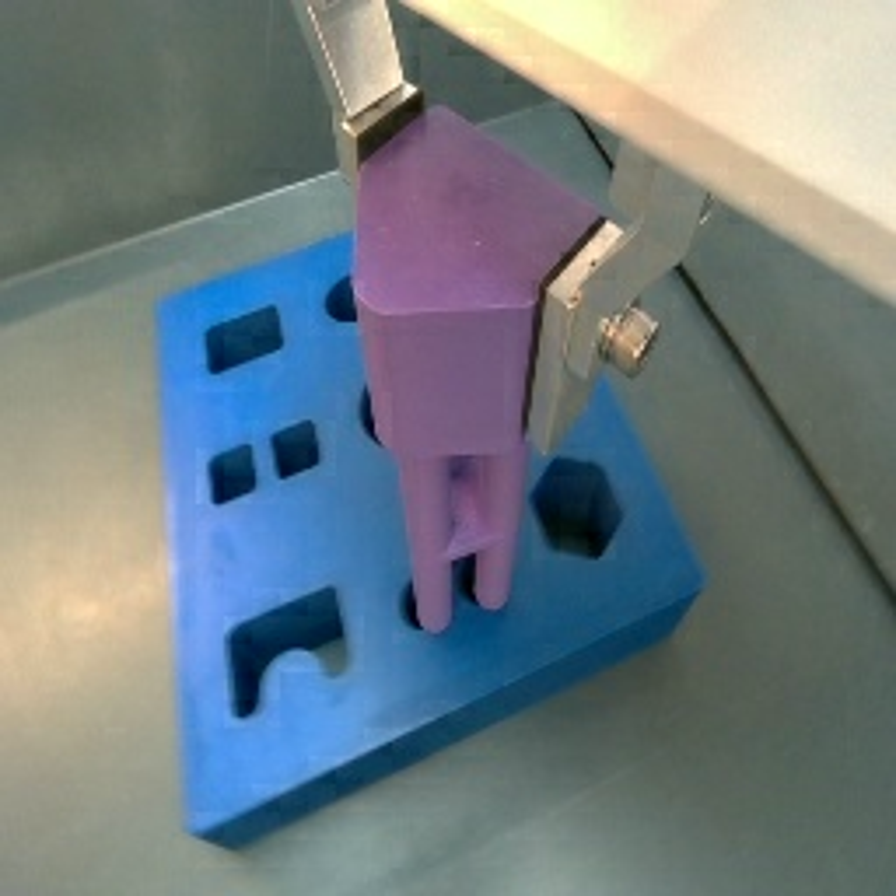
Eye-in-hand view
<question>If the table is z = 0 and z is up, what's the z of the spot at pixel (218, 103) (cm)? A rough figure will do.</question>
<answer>approximately 6 cm</answer>
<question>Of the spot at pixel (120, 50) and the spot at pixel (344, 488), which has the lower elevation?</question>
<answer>the spot at pixel (344, 488)</answer>
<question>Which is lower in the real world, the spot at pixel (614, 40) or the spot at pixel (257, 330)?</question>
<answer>the spot at pixel (257, 330)</answer>
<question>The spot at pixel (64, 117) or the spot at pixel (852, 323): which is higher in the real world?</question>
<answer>the spot at pixel (64, 117)</answer>
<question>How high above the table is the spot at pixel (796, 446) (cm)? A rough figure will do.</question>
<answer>approximately 0 cm</answer>
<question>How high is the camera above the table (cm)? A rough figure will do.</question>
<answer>approximately 28 cm</answer>
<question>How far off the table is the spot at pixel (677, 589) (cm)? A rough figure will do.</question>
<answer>approximately 5 cm</answer>
